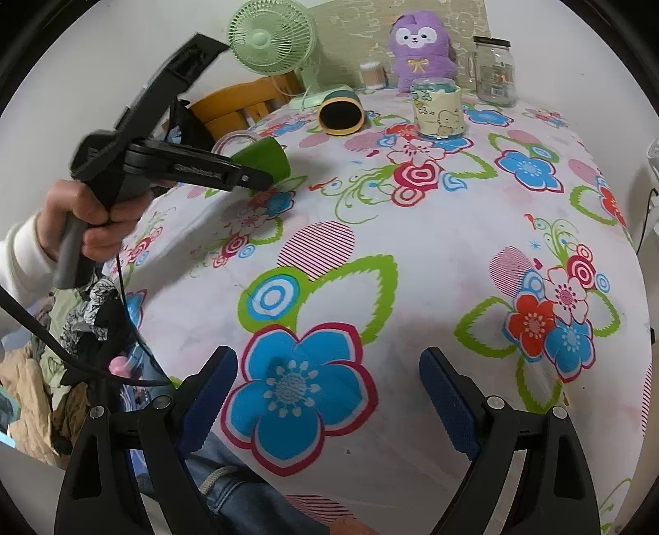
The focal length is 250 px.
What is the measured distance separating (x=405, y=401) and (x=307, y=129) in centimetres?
42.8

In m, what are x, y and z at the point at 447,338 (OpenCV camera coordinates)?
(0.062, 0.030, 0.120)

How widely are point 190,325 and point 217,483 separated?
213 mm

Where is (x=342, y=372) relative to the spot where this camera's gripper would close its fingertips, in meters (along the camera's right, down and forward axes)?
(0.006, 0.011, -0.003)

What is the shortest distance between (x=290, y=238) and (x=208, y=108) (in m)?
1.017

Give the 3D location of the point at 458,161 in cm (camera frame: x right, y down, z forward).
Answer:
(13.2, -12.0, 21.1)

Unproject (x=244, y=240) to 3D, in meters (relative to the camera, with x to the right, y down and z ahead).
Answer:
(-0.076, -0.038, 0.222)

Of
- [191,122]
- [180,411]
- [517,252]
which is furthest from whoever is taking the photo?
[191,122]

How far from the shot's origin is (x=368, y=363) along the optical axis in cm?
12.5

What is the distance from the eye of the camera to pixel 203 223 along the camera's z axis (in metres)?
0.273

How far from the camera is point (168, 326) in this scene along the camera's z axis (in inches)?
7.26

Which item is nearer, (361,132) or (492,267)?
(492,267)

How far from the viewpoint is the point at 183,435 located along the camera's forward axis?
0.188ft

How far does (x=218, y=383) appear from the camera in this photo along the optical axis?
89 millimetres

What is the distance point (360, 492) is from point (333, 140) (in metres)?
0.366

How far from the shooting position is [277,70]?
0.422 metres

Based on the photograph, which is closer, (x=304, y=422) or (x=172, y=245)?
(x=304, y=422)

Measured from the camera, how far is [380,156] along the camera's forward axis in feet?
0.818

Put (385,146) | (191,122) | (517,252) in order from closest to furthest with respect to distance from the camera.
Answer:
(517,252) → (385,146) → (191,122)

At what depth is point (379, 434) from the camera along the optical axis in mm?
101

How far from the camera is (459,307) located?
0.420 ft

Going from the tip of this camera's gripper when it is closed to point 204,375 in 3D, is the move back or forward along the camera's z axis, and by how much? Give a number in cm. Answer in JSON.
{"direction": "back", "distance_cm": 4.5}

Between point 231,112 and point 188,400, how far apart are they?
1.052 meters

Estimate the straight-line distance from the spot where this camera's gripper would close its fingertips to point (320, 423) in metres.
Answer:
0.039

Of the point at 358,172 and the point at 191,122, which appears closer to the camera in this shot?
the point at 358,172

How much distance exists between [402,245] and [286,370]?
109mm

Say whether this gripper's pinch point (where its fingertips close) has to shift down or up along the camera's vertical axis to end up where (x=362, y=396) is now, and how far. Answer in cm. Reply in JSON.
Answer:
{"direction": "down", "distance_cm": 2.1}
